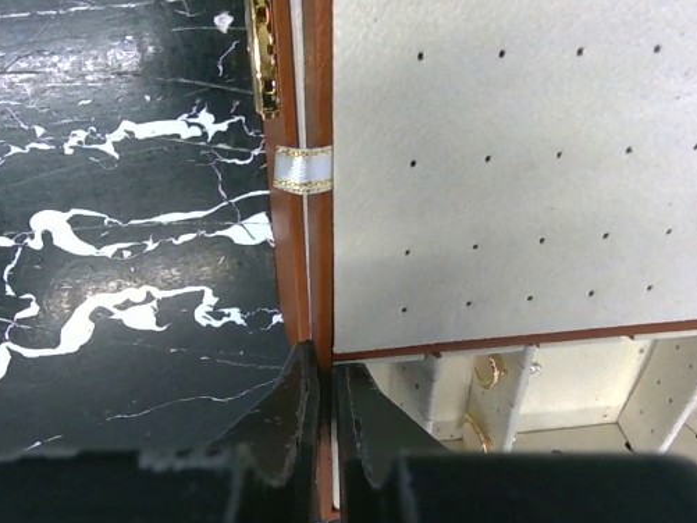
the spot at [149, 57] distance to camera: 19.2 centimeters.
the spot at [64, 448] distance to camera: 25.2 centimeters.
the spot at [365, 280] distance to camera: 11.5 centimeters.
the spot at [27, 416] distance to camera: 24.0 centimeters.
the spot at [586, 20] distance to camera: 9.6 centimeters.
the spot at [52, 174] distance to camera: 20.0 centimeters.
